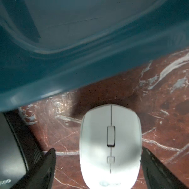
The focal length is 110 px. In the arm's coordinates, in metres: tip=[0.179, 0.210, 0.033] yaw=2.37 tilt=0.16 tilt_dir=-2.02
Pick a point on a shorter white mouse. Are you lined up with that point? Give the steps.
Shorter white mouse: pixel (110, 147)
Going straight down, the gripper lands at: (99, 154)
Gap right in the image ≈ 0.010 m
Gap up in the image ≈ 0.007 m
Image right, in the arm's axes = (cos(yaw), sin(yaw)) = (cos(2.37), sin(2.37)) = (-0.717, 0.697)
Image up, in the arm's axes = (-sin(yaw), cos(yaw)) = (-0.697, -0.717)
Move = gap right × image right + gap up × image up = 0.010 × (-0.717, 0.697) + 0.007 × (-0.697, -0.717) = (-0.012, 0.002) m
Target = tip + move = (0.179, 0.210) + (-0.012, 0.002) = (0.167, 0.212) m
Distance to move = √((-0.012)² + 0.002²) = 0.012 m
Lined up (within 0.02 m)? 0.012 < 0.02, so yes
